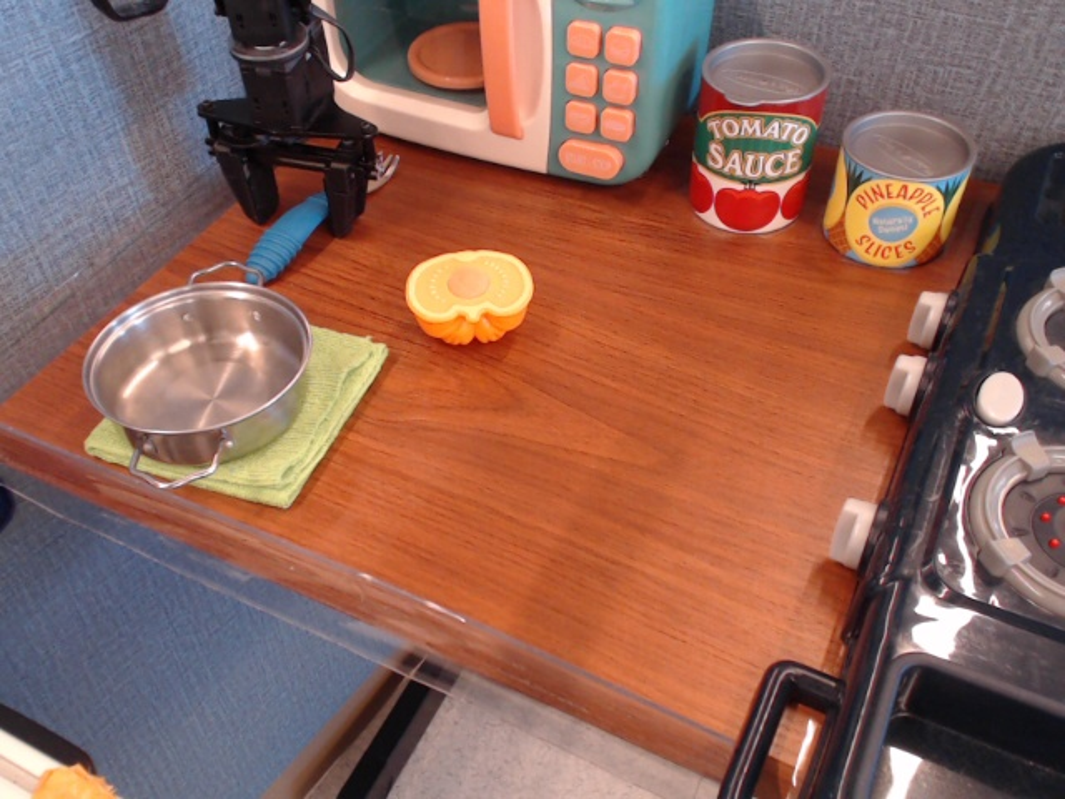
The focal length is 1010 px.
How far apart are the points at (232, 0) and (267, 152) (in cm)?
9.1
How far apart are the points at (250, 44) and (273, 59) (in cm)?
1.5
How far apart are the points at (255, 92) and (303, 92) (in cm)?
2.4
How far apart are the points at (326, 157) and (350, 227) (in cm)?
4.1
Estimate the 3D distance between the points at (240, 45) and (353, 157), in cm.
7.8
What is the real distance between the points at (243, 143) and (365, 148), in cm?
7.3
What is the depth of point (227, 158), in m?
0.55
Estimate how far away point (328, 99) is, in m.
0.55
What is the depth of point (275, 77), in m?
0.51
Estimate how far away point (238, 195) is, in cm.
57.2
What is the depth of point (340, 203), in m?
0.56
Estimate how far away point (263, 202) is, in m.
0.59
